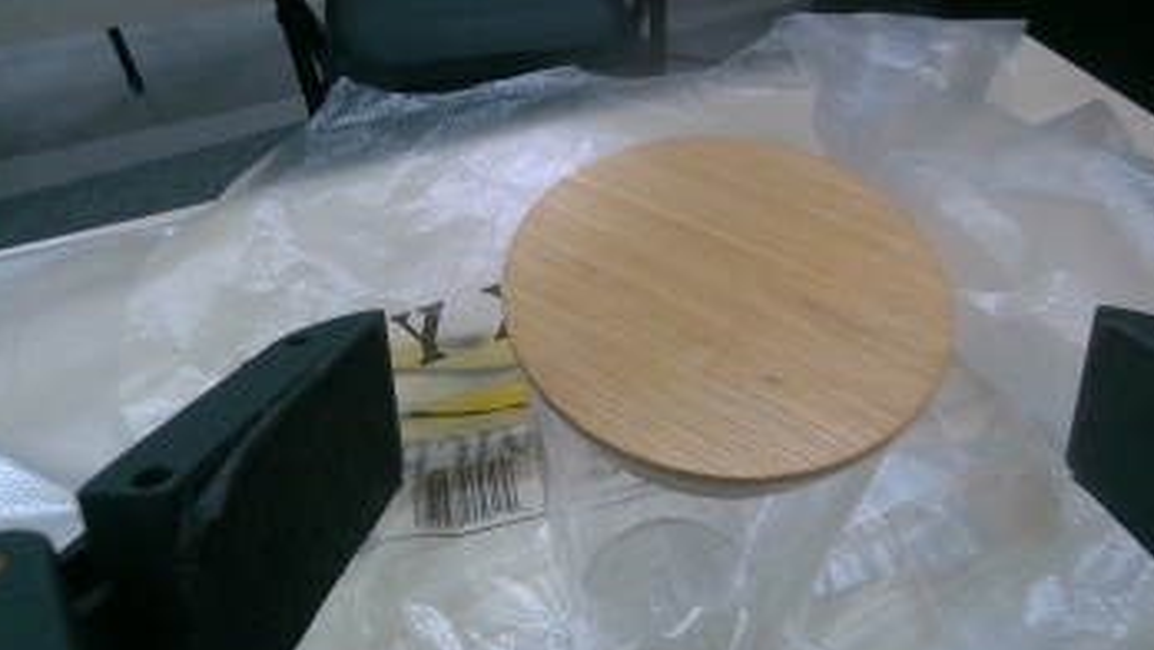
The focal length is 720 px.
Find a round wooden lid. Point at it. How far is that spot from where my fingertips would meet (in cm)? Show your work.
Where the fingertips would meet: pixel (724, 336), depth: about 11.4 cm
Round wooden lid: pixel (727, 296), depth: about 10.7 cm
Forward = object depth - fingertip depth = 10.7 - 11.4 = -0.7 cm
Right of the fingertips: about 0.0 cm
Down from the fingertips: about -0.6 cm
Total distance = sqrt(forward^2 + right^2 + down^2) = sqrt((-0.7)^2 + 0.0^2 + (-0.6)^2) = 0.9 cm
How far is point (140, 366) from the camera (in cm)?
19.5
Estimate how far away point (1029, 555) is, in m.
0.253
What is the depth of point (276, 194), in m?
0.208
